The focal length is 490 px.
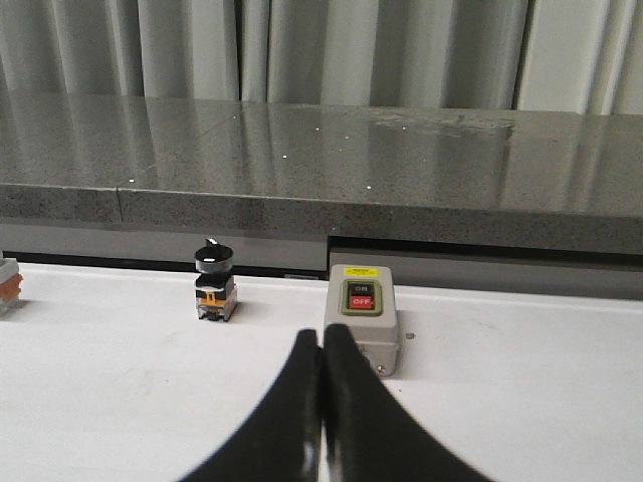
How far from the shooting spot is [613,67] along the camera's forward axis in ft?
3.156

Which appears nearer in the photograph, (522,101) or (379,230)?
(379,230)

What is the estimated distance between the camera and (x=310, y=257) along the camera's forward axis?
0.542 m

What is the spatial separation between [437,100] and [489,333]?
73.1cm

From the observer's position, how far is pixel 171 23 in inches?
42.12

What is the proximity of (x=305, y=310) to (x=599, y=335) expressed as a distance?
0.892 ft

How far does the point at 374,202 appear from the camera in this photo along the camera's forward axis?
0.497m

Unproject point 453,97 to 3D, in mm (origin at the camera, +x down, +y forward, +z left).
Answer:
(-287, 1084, -295)

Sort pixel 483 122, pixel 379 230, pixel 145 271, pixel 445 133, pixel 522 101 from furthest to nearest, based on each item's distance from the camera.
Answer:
pixel 522 101 > pixel 483 122 > pixel 445 133 > pixel 145 271 > pixel 379 230

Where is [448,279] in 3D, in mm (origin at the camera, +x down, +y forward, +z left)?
(54, 532, -140)

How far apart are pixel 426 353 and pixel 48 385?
0.303 m

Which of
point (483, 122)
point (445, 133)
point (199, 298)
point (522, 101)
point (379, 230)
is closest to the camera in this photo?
point (199, 298)

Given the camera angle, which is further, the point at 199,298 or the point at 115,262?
the point at 115,262

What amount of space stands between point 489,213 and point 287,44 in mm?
715

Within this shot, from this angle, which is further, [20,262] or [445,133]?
[445,133]

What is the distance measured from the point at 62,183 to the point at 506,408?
18.77 inches

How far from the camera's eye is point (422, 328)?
1.514 ft

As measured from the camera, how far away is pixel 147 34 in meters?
1.057

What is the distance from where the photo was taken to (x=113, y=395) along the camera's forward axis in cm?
37.4

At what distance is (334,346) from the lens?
100mm

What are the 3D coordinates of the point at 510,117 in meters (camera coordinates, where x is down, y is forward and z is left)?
(-0.216, 0.965, -0.373)

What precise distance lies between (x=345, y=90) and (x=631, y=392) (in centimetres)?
85.5

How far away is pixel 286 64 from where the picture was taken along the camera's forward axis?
106.5 cm
